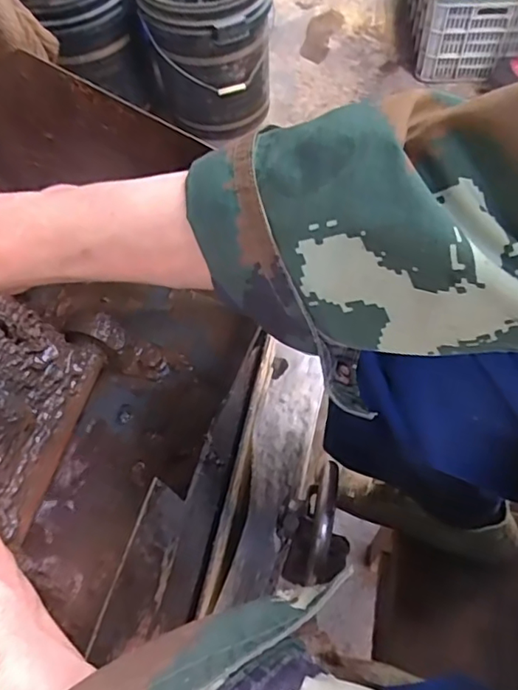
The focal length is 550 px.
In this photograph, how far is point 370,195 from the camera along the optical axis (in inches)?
7.64

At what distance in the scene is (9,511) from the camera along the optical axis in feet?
1.398

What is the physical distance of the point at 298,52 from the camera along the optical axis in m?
1.972

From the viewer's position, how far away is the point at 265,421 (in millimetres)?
485

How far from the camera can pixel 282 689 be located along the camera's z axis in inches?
6.92

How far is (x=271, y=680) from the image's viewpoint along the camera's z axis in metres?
0.178

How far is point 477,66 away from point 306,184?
1921mm

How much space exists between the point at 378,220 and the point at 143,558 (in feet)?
0.732

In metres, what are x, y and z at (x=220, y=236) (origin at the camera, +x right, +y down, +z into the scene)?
(-0.015, -0.045, 0.223)

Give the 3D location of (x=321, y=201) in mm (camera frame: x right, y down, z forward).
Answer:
(23, -54, 203)

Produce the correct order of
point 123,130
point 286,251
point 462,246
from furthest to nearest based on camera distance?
point 123,130, point 286,251, point 462,246

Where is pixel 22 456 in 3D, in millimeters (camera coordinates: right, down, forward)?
(-185, 87, 438)

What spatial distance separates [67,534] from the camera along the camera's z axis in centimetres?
46.2

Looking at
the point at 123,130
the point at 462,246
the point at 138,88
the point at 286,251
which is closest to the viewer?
the point at 462,246

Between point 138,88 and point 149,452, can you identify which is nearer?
point 149,452

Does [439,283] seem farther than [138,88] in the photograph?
No

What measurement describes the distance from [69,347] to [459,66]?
180.0 cm

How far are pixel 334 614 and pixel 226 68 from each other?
1.397m

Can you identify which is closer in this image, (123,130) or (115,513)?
(123,130)

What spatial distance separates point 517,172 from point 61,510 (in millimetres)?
429

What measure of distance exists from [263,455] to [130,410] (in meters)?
0.136

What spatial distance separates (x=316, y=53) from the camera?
199.6cm

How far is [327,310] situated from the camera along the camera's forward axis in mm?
231
